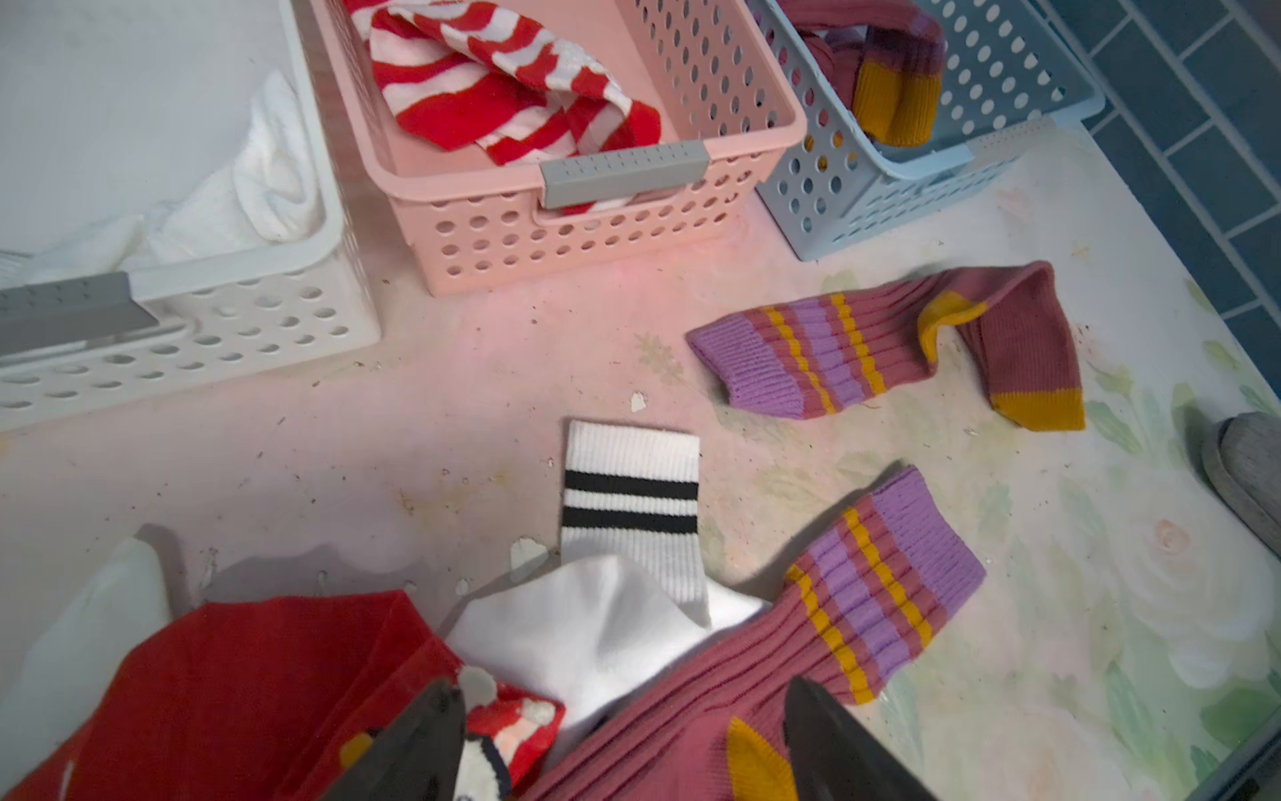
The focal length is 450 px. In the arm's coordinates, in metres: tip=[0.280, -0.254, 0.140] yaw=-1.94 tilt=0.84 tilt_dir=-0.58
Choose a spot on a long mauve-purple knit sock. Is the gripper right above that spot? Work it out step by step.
Long mauve-purple knit sock: pixel (883, 579)
Where the gripper would land: (568, 641)
Error right in the image ≈ 0.173 m
Error up in the image ≈ 0.025 m
Image right, in the arm's axes = (cos(yaw), sin(yaw)) = (cos(-1.94), sin(-1.94)) = (-0.361, -0.933)
Image up, in the arm's axes = (-sin(yaw), cos(yaw)) = (0.933, -0.361)
Move = error right · image right + error up · image up = 0.173 · (-0.361, -0.933) + 0.025 · (0.933, -0.361) = (-0.039, -0.170) m
Target = tip + move = (0.280, -0.254) + (-0.039, -0.170) = (0.241, -0.424) m
Length of the move = √((-0.039)² + (-0.170)²) = 0.174 m
Lined up (within 0.02 m)? 0.174 ≥ 0.02, so no
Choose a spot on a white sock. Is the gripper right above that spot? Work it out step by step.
White sock: pixel (629, 512)
Where the gripper would land: (568, 641)
Error right in the image ≈ 0.030 m
Error up in the image ≈ 0.056 m
Image right, in the arm's axes = (cos(yaw), sin(yaw)) = (cos(-1.94), sin(-1.94)) = (-0.361, -0.933)
Image up, in the arm's axes = (-sin(yaw), cos(yaw)) = (0.933, -0.361)
Move = error right · image right + error up · image up = 0.030 · (-0.361, -0.933) + 0.056 · (0.933, -0.361) = (0.041, -0.048) m
Target = tip + move = (0.280, -0.254) + (0.041, -0.048) = (0.321, -0.302) m
Length of the move = √(0.041² + (-0.048)²) = 0.063 m
Lined up (within 0.02 m)? 0.063 ≥ 0.02, so no
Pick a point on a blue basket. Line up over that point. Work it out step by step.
Blue basket: pixel (847, 187)
Where the gripper would land: (568, 641)
Error right in the image ≈ 0.144 m
Error up in the image ≈ 0.221 m
Image right, in the arm's axes = (cos(yaw), sin(yaw)) = (cos(-1.94), sin(-1.94)) = (-0.361, -0.933)
Image up, in the arm's axes = (-sin(yaw), cos(yaw)) = (0.933, -0.361)
Move = error right · image right + error up · image up = 0.144 · (-0.361, -0.933) + 0.221 · (0.933, -0.361) = (0.154, -0.214) m
Target = tip + move = (0.280, -0.254) + (0.154, -0.214) = (0.434, -0.468) m
Length of the move = √(0.154² + (-0.214)²) = 0.264 m
Lined up to begin with (within 0.02 m)? 0.264 ≥ 0.02, so no
